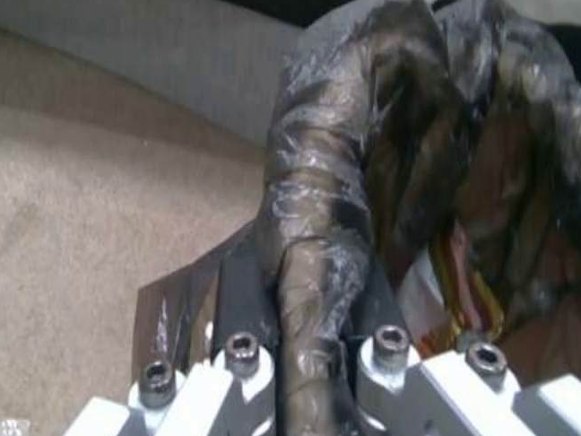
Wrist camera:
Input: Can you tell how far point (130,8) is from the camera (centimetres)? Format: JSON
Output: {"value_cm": 63.0}
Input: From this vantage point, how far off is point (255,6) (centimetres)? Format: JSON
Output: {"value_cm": 60.0}
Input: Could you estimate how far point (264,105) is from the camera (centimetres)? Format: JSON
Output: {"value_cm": 68.8}
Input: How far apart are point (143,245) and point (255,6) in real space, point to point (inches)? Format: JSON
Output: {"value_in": 11.3}
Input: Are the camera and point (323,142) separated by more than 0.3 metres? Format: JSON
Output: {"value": false}
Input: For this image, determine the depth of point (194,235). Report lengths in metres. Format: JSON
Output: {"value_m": 0.611}
